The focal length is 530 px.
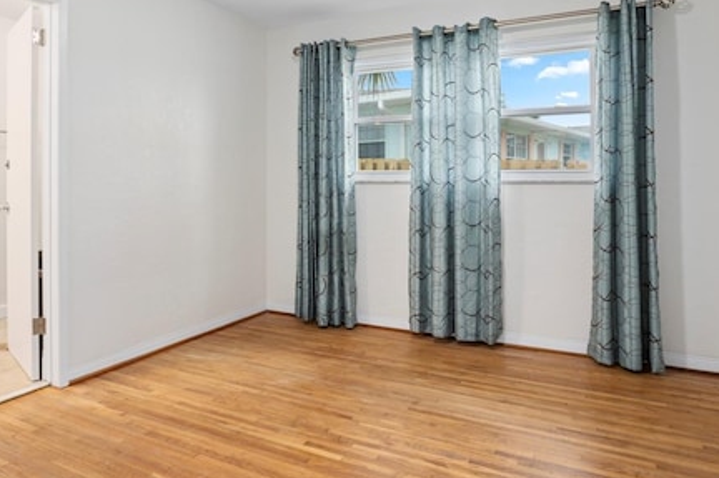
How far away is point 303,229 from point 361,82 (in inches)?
51.2

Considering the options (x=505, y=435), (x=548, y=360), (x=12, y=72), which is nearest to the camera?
(x=505, y=435)

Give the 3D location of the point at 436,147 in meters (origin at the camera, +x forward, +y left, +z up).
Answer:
(3.85, -0.55, 0.67)

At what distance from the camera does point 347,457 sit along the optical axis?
7.38ft

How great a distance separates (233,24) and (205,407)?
2969 millimetres

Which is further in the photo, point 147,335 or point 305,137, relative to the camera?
point 305,137

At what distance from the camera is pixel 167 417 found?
2561 millimetres

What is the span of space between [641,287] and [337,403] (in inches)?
79.8

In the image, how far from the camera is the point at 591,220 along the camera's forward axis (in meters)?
3.64

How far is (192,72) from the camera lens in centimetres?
370

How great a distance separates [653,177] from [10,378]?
3.98 meters

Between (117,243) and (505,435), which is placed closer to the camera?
(505,435)

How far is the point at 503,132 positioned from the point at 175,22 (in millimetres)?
2443

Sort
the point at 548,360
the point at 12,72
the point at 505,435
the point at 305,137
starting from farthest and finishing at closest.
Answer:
the point at 305,137 → the point at 548,360 → the point at 12,72 → the point at 505,435

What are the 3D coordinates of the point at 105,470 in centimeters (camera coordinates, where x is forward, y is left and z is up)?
(207, 101, -91)

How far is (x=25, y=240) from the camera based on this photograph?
291cm

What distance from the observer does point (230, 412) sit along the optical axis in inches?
104

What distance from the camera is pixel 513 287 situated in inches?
152

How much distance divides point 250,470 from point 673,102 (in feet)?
10.5

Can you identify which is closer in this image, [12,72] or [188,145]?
[12,72]

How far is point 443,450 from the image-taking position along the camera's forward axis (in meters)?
2.34

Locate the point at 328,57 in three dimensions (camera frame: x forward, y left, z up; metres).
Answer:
(4.14, 0.25, 1.46)

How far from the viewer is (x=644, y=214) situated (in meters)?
3.40
